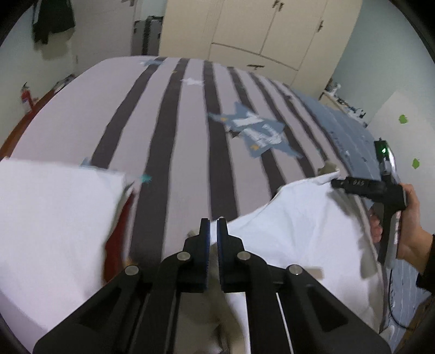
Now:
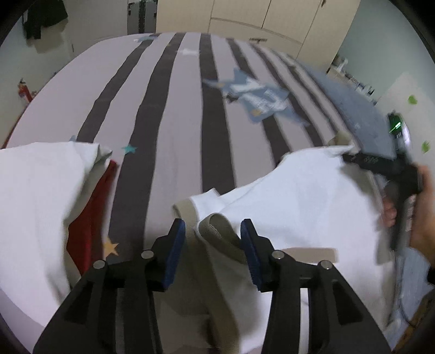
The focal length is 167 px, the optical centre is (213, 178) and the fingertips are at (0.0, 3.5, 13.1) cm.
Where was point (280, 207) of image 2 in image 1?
[276, 233]
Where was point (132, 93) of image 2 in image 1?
[143, 123]
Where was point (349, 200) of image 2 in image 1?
[335, 223]
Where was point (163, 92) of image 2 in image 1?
[172, 124]
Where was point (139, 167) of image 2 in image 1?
[155, 197]
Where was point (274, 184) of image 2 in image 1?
[270, 213]
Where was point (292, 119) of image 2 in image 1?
[287, 152]
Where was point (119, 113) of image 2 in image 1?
[132, 142]
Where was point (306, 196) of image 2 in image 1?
[297, 222]
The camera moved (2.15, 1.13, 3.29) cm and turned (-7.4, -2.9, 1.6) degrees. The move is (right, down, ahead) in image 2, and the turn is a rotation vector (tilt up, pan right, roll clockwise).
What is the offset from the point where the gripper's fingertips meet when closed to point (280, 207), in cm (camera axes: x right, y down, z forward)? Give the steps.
Same point in image 1: (276, 233)
Lens distortion: small
With the camera's turn undone = (276, 233) rotated by (7.4, 2.9, -1.6) degrees = (285, 209)
Parallax in x = 285 - 280 = 5 px, too small to triangulate
Depth by eye ≈ 17.8 cm
Right of the camera ≈ 7.7 cm
Down from the camera ≈ 3.3 cm
Offset = (right, down, depth) - fingertips = (7.7, 3.3, 17.8) - (0.0, 3.5, 13.1) = (7.7, -0.2, 4.7) cm
Would the fingertips close on that exact spot? no
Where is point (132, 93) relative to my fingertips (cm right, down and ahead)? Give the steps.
Same point in image 1: (143, 123)
Lens distortion: too large to triangulate
Depth by eye ≈ 24.2 cm
Right of the camera ≈ -14.3 cm
Down from the camera ≈ -14.9 cm
Offset = (right, down, depth) - fingertips = (-14.3, -14.9, 24.2) - (0.0, 3.5, 13.1) = (-14.3, -18.4, 11.1) cm
Would the fingertips close on that exact spot? no
